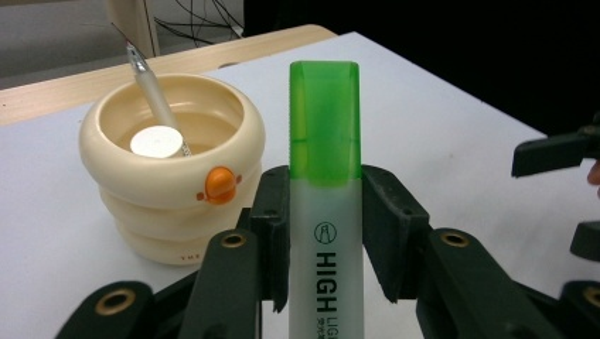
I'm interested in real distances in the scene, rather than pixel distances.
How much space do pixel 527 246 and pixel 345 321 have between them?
0.899 feet

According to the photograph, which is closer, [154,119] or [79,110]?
[154,119]

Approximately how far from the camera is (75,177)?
25.3cm

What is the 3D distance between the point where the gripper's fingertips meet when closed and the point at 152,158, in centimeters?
9.1

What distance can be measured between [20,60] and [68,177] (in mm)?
1770

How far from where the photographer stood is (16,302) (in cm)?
18.4

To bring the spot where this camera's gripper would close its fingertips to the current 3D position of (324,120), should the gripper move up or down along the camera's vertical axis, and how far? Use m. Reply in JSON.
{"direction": "up", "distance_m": 0.021}

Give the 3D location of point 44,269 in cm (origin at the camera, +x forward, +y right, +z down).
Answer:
(19.9, -16.7, 6.5)

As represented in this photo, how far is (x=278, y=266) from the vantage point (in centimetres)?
7.2

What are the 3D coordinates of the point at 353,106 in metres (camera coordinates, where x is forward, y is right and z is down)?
(0.087, 0.015, -0.018)

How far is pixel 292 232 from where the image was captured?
8.8 cm

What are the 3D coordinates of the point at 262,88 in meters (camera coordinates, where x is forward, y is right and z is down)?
(0.388, -0.047, -0.103)

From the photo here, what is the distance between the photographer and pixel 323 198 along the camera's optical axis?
0.277ft

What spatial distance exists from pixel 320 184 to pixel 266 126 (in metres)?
0.26

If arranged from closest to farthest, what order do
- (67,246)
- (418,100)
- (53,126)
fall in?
(67,246) < (53,126) < (418,100)

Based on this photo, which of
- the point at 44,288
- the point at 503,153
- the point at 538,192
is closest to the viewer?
the point at 44,288

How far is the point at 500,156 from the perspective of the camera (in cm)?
35.9

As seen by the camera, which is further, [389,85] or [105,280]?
[389,85]

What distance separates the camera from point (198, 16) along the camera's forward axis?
1.96 m

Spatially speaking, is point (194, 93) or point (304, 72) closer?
point (304, 72)

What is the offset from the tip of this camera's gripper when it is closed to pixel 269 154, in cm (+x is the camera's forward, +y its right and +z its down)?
(19.4, -4.0, -2.3)

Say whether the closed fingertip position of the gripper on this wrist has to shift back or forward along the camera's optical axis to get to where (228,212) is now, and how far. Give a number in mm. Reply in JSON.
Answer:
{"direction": "forward", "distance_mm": 70}

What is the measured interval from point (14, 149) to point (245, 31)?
4.431ft

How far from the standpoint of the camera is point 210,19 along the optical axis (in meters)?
1.98

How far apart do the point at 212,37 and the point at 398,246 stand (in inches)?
80.91

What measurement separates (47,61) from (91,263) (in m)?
1.80

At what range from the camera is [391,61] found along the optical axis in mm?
490
